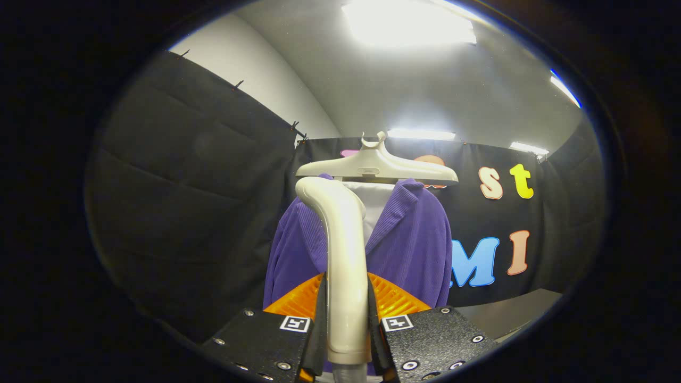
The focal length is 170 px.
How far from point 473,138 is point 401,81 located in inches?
69.08

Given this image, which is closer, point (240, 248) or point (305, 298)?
point (305, 298)

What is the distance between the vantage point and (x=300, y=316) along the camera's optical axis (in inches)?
2.84

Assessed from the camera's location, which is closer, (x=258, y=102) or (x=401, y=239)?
(x=401, y=239)

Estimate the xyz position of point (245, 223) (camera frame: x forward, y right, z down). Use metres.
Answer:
(0.773, -0.508, 0.144)

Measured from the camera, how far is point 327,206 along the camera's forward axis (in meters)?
0.15

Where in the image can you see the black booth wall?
(191,175)

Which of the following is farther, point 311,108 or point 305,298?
point 311,108

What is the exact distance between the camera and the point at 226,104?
0.61 meters

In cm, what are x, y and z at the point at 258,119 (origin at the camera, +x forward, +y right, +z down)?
(86.6, -53.4, -54.9)

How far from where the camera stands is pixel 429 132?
2.51 m

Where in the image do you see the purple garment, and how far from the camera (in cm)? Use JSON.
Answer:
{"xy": [415, 245], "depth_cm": 26.3}

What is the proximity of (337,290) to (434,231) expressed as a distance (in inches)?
9.05

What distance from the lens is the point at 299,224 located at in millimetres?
322

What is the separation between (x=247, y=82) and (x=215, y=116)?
2.386 feet

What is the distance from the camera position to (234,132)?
27.88 inches

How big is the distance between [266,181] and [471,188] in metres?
1.15

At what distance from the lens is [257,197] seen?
85.7 cm

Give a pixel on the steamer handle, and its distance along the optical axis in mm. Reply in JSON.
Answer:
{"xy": [343, 255], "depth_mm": 120}

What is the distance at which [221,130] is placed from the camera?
628 millimetres
